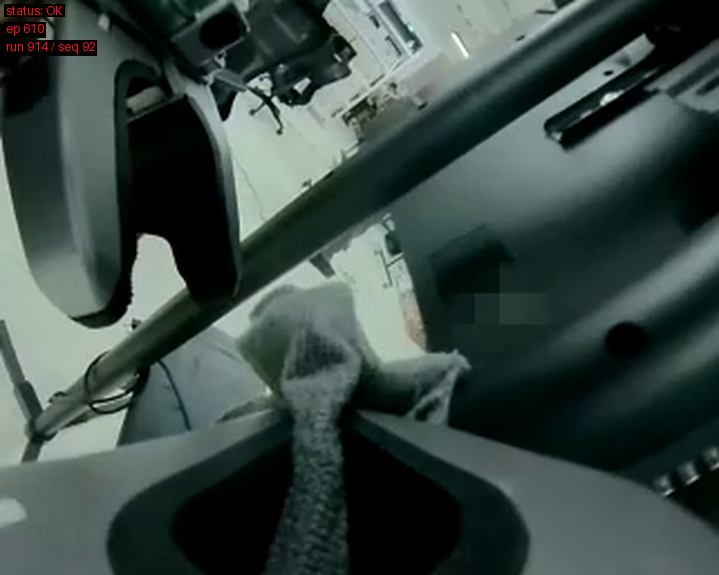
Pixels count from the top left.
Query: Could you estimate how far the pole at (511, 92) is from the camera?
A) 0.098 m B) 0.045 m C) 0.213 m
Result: C
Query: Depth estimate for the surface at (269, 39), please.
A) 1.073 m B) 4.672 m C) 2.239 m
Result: A
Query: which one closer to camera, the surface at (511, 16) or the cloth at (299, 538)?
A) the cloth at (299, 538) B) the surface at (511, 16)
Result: A
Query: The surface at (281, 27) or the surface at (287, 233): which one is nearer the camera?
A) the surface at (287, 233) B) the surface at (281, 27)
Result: A
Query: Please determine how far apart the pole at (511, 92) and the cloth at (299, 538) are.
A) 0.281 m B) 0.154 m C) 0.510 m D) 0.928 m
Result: A
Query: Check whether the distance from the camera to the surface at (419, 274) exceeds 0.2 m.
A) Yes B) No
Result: A
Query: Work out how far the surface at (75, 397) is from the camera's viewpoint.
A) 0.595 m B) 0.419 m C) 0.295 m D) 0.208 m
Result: B
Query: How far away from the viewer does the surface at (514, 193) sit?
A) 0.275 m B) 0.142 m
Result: A
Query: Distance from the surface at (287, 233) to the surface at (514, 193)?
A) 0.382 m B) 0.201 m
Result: B
